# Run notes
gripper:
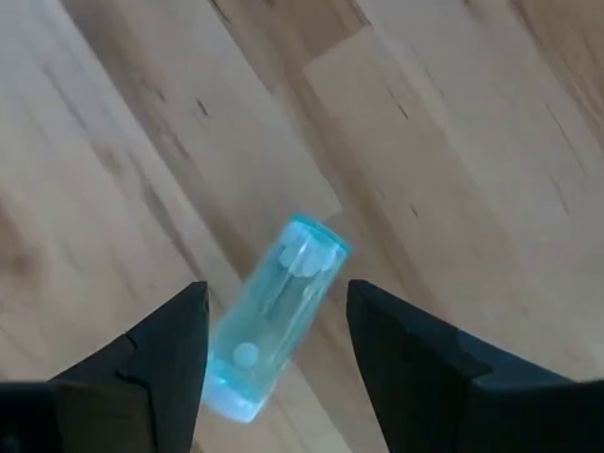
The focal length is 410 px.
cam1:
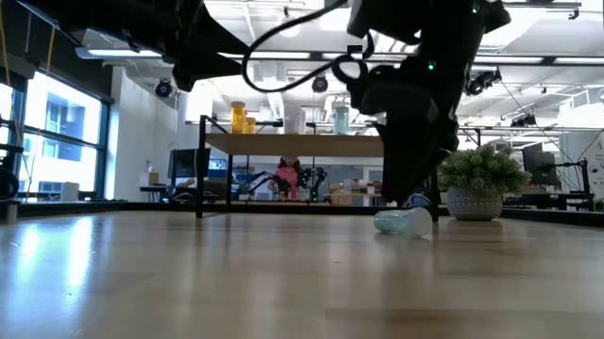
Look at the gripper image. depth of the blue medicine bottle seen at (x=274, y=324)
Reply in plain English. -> Relative to the camera, the blue medicine bottle seen at (x=274, y=324) sits at a depth of 0.126 m.
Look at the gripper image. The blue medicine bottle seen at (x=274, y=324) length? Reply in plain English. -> The longest visible dimension of the blue medicine bottle seen at (x=274, y=324) is 0.066 m.
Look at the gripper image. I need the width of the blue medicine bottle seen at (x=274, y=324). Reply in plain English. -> The real width of the blue medicine bottle seen at (x=274, y=324) is roughly 0.023 m.
